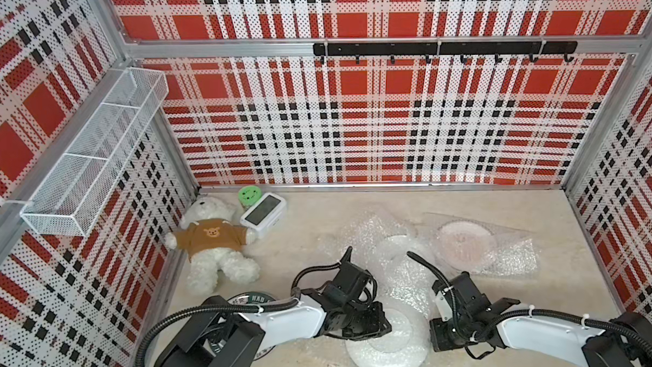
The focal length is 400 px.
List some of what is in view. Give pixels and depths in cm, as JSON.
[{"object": "white green small device", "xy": [259, 217], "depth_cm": 110.0}, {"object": "beige teddy bear", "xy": [216, 242], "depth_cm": 103.0}, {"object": "black hook rail", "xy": [427, 51], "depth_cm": 89.4}, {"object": "pink plate in wrap", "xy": [466, 246], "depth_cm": 108.5}]
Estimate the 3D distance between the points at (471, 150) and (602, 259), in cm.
48.2
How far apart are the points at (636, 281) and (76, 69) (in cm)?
133.3
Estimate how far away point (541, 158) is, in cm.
121.1
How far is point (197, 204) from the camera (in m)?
1.06
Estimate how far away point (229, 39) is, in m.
0.91
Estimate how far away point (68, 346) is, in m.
0.76
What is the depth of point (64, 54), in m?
0.75
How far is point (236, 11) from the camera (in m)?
0.87
